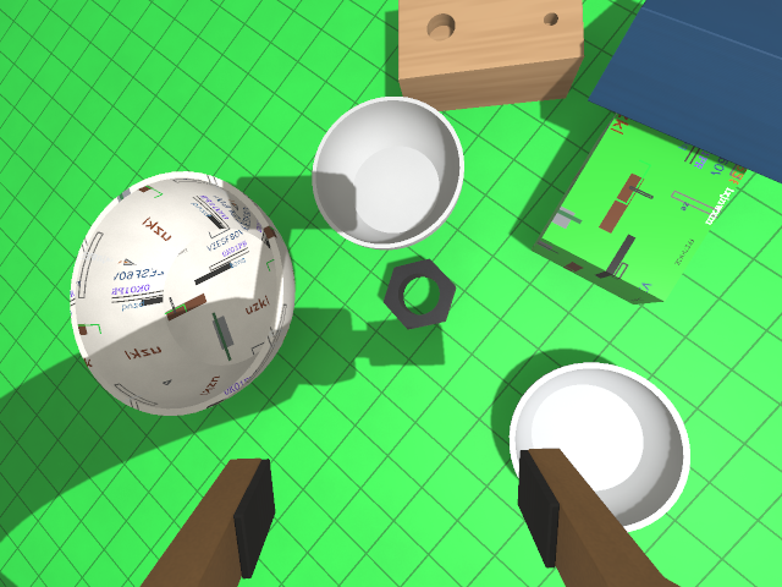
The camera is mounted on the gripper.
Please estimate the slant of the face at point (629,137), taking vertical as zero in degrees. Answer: 90
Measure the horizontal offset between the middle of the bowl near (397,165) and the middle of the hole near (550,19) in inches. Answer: 4.7
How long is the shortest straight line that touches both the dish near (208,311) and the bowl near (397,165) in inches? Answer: 1.1
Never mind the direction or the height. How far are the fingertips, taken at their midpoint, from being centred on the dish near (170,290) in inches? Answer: 6.4
